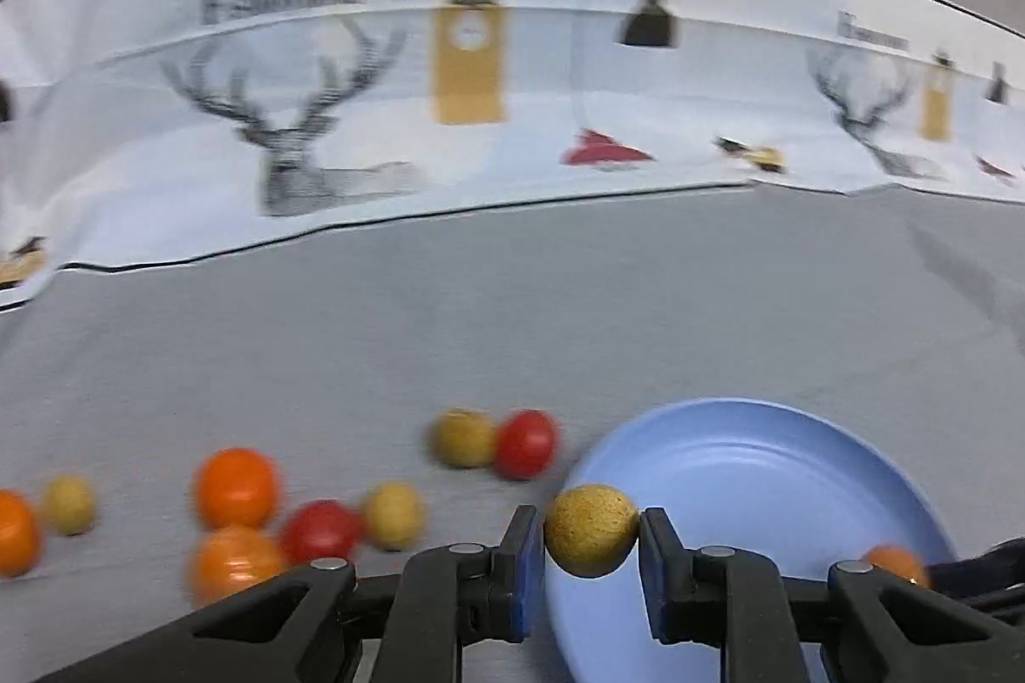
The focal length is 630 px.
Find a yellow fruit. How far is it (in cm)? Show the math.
Pixel: (591, 530)
Endpoints: (583, 577), (598, 484)
Span in the image = √((598 - 583)² + (577 - 484)²) = 94 px
Actual span ≈ 2.1 cm
Distance = focal length · actual span / span in the image = 630 · 2.1 / 94 = 14.1 cm
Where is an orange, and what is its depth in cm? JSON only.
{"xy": [239, 486], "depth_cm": 23.0}
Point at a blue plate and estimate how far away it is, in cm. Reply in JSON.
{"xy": [748, 473], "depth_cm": 31.4}
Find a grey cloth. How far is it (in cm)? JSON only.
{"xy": [697, 312], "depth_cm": 40.2}
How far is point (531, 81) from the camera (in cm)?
52.2
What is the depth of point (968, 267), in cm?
49.2
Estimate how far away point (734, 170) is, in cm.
53.3
